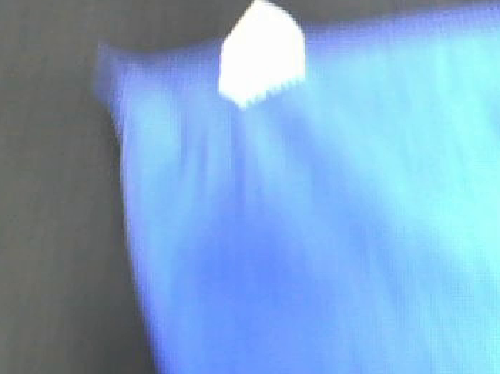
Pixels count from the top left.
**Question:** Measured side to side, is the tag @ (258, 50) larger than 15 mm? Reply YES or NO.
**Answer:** YES

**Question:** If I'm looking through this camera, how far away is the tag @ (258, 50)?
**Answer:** Approx. 27.5 cm

